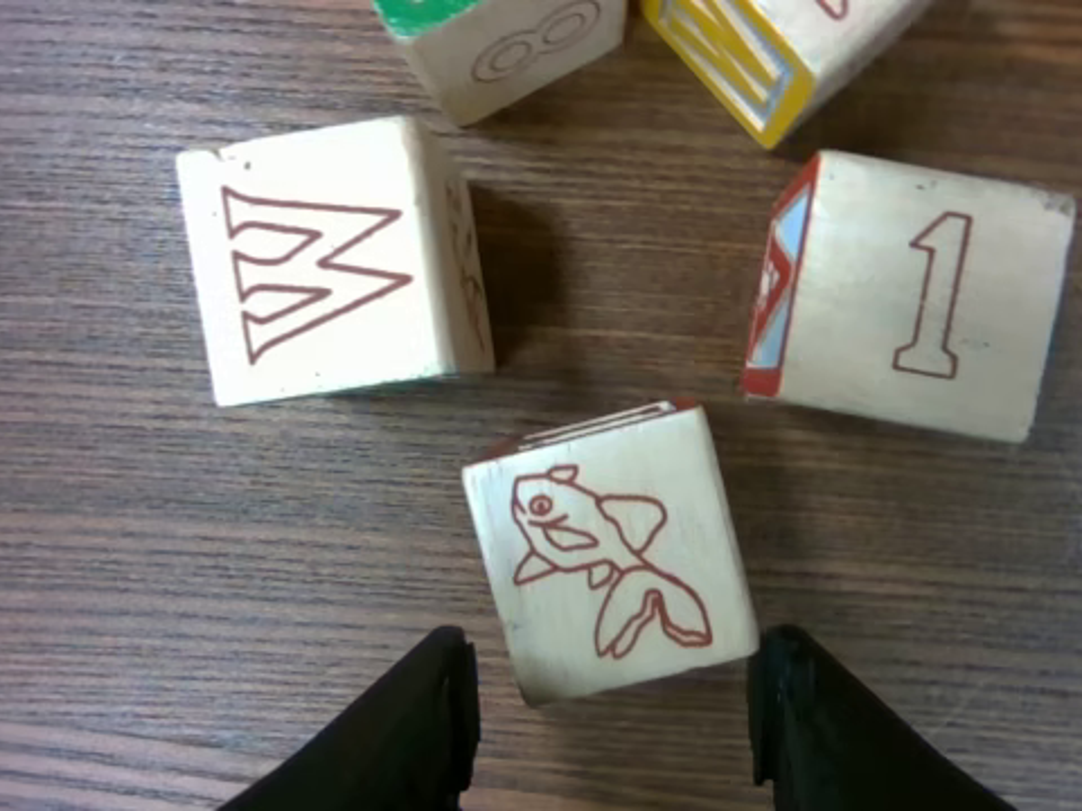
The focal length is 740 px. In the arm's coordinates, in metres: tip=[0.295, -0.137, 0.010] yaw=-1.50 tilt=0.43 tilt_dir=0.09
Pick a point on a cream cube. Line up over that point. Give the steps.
Cream cube: at (330, 210)
Where the gripper would land: (615, 666)
Error right in the picture ≈ -0.033 m
Error up in the picture ≈ 0.056 m
Picture right, in the arm's axes = (cos(yaw), sin(yaw)) = (cos(-1.50), sin(-1.50)) = (0.071, -0.997)
Picture up, in the arm's axes = (-sin(yaw), cos(yaw)) = (0.997, 0.071)
Move = error right × picture right + error up × picture up = -0.033 × (0.071, -0.997) + 0.056 × (0.997, 0.071) = (0.053, 0.037) m
Target = tip + move = (0.295, -0.137) + (0.053, 0.037) = (0.348, -0.100) m
Length of the move = √(0.053² + 0.037²) = 0.065 m
Already lined up (within 0.02 m)? 0.065 ≥ 0.02, so no
